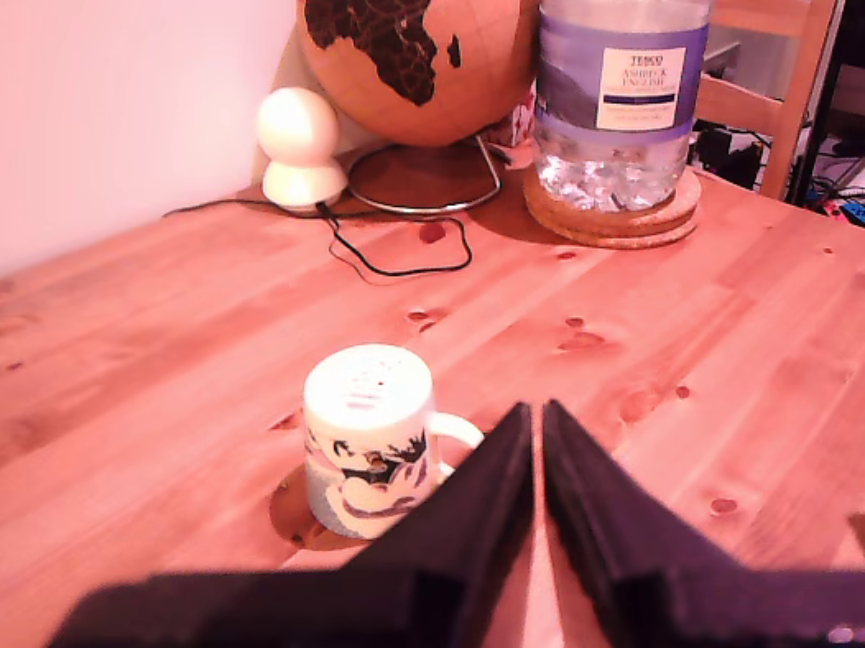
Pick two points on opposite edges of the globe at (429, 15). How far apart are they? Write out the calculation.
Real size ≈ 22.3 cm
Endpoints: (299, 4), (536, 24)
Size in the image = √((536 - 299)² + (24 - 4)²) = 238 px
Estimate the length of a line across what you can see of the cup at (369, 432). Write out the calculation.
Real size ≈ 9.0 cm
Endpoints: (308, 482), (431, 383)
Size in the image = √((431 - 308)² + (482 - 383)²) = 158 px
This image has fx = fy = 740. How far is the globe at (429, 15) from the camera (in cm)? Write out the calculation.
Depth = focal length × real size / size in the image = 740 × 22.3 / 238 = 69.3 cm
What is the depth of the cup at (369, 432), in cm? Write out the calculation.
Depth = focal length × real size / size in the image = 740 × 9.0 / 158 = 42.2 cm
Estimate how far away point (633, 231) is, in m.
0.715
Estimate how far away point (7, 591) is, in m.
0.393
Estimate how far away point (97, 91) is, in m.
0.650
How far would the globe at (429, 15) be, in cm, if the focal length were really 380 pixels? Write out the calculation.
Depth = focal length × real size / size in the image = 380 × 22.3 / 238 = 35.6 cm
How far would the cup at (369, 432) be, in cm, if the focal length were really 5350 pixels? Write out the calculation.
Depth = focal length × real size / size in the image = 5350 × 9.0 / 158 = 304.7 cm
